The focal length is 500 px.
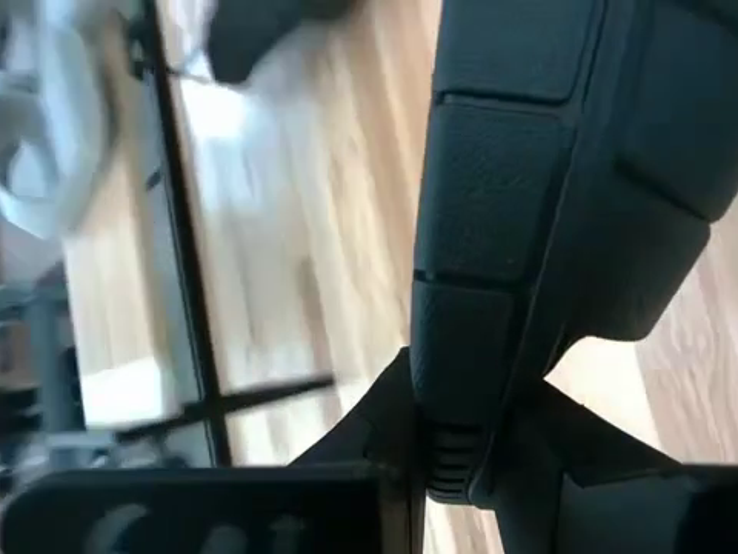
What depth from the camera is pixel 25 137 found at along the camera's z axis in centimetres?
42.4

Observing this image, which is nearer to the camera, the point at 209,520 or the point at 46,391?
the point at 209,520

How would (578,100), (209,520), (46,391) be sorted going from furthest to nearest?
(46,391) > (578,100) > (209,520)

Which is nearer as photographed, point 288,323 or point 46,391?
point 288,323

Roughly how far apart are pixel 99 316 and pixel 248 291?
148mm

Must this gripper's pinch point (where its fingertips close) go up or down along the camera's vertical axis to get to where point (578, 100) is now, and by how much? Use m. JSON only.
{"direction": "up", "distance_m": 0.043}

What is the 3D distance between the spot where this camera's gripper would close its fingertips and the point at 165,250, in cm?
32.2

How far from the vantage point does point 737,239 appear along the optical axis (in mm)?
222

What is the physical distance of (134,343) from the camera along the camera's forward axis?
39.7cm

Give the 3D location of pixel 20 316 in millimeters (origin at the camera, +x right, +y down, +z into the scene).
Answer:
(-1835, 208, 2748)

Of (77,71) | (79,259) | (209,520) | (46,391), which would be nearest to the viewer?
(209,520)

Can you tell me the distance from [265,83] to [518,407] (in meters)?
0.497

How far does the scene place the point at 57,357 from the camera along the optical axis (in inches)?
105.44

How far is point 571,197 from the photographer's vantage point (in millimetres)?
66

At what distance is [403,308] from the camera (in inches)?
15.23

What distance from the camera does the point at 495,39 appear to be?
0.199ft

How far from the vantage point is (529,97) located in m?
0.062

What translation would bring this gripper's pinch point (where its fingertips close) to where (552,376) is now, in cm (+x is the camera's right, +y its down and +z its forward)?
(9.5, 4.1, 19.0)

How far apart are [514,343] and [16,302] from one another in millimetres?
3268

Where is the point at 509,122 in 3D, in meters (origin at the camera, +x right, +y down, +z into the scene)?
(0.018, -0.020, 0.063)

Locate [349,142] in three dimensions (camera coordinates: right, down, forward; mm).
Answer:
(-15, -112, 420)

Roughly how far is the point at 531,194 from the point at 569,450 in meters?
0.034

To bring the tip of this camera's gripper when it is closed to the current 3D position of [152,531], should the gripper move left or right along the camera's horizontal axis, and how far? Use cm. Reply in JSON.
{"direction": "left", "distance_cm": 3.4}

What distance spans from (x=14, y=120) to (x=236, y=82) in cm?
17.8

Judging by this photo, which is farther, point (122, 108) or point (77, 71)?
point (122, 108)

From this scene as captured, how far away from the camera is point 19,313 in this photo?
2744 mm

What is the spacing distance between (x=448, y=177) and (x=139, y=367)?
0.383 m
